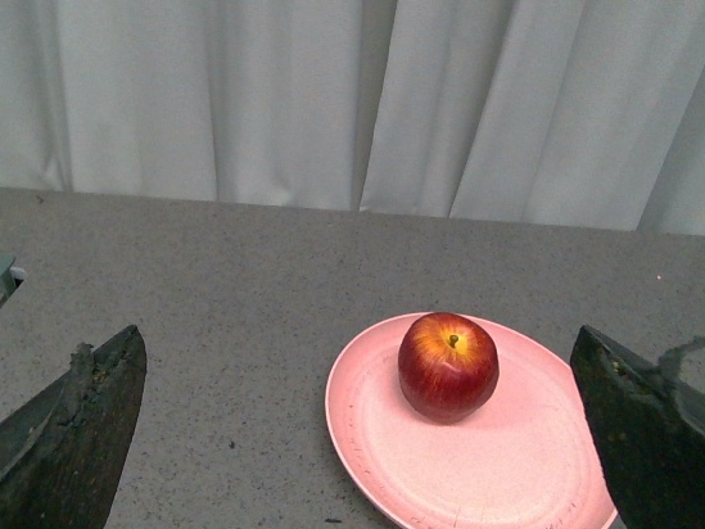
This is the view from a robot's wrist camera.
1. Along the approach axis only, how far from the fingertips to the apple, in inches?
8.4 inches
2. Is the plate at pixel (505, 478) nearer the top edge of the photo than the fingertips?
no
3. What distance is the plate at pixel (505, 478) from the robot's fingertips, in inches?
13.5 inches
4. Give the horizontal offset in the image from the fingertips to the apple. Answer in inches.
3.8 inches to the right
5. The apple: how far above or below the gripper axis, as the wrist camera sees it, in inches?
7.7 inches down
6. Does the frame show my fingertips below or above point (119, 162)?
below
